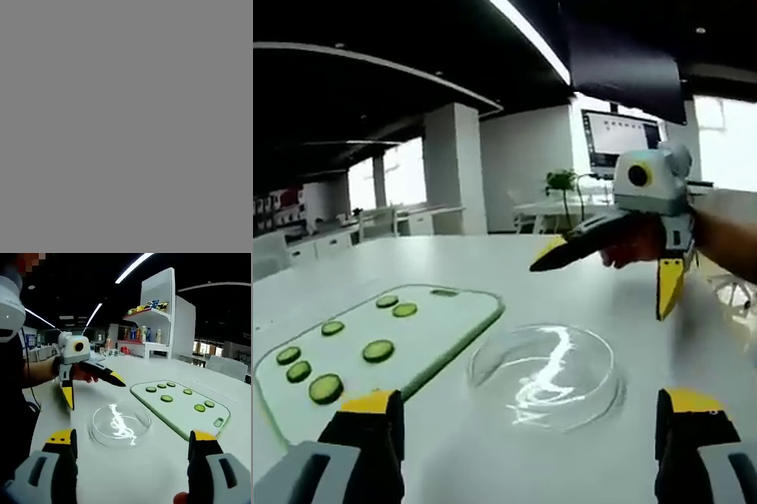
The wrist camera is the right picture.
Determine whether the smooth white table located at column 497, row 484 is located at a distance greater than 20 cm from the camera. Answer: No
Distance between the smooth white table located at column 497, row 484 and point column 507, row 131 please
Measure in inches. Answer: About 214.2 in
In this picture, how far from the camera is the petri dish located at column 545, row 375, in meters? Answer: About 0.183 m
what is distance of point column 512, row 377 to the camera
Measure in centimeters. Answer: About 18.6 cm
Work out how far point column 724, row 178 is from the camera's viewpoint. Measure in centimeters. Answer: About 325.8 cm
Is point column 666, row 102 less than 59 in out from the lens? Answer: Yes
